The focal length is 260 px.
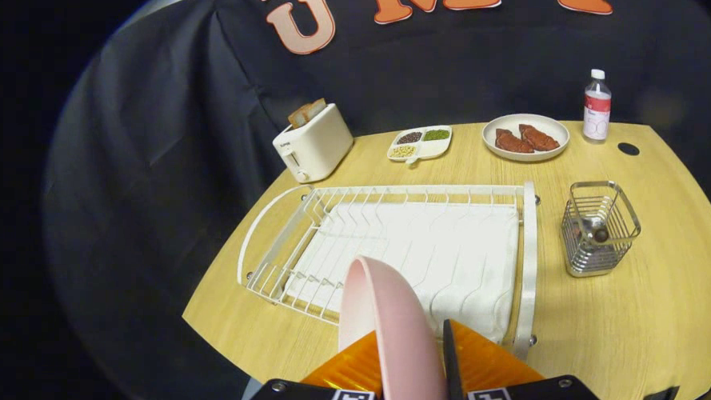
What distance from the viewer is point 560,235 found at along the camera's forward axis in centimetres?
27.3

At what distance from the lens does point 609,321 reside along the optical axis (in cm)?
15.5

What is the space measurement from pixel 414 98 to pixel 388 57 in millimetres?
163

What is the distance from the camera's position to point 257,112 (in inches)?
38.30

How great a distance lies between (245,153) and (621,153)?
46.98 inches

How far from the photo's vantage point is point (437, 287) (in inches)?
12.13

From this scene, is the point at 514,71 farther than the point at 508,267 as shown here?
Yes

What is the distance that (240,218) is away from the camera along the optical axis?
3.394ft

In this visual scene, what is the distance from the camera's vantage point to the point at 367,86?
0.73m

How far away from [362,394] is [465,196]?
15.60 inches

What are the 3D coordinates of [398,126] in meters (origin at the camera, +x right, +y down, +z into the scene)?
(0.127, -0.266, 0.792)

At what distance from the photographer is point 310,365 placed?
0.987ft

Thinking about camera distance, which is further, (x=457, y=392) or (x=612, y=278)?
(x=612, y=278)

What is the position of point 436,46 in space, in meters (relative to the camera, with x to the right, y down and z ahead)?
(0.172, -0.456, 0.536)

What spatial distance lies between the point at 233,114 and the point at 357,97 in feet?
1.71

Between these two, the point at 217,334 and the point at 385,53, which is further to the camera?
the point at 385,53

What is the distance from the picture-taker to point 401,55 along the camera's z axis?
1.977ft
